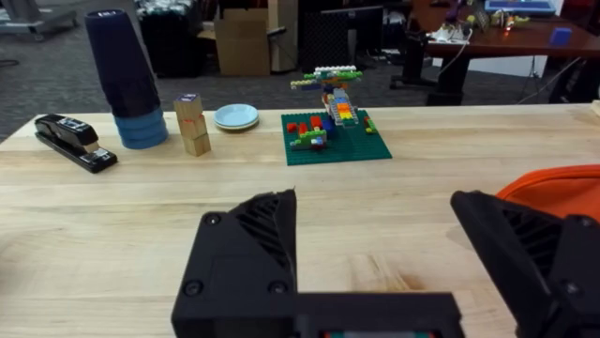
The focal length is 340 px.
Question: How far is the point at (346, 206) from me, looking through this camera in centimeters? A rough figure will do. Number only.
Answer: 44

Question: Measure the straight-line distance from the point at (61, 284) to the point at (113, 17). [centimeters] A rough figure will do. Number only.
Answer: 34

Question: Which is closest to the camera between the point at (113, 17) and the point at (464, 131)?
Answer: point at (113, 17)

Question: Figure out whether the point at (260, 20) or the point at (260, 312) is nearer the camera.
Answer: point at (260, 312)

